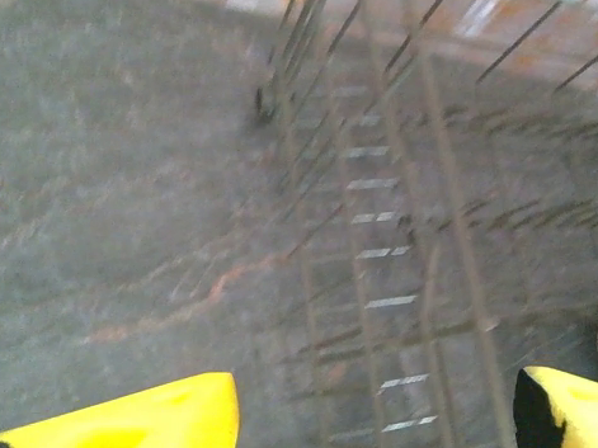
Operator: Please say if the dish rack near (x=474, y=197) is on the left or right of the tool.
Robot: Hmm, right.
Operator: Along the gripper's pointing direction, how far is the fingertip plane from the dish rack near (x=474, y=197) in centimeters?
Robot: 40.5 cm or so.
